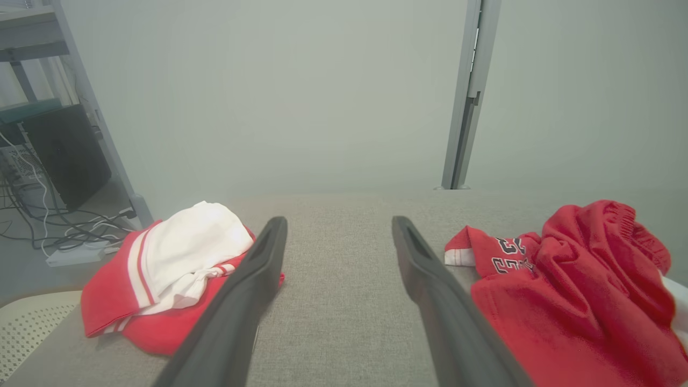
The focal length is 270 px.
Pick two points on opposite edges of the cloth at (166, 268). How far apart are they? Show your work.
Actual size ≈ 16.4 cm
Edges: (121, 331), (215, 203)
Size in pixels = √((215 - 121)² + (331 - 203)²) = 159 px
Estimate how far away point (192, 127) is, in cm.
72.2
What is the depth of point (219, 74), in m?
0.65
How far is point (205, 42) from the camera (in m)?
0.62
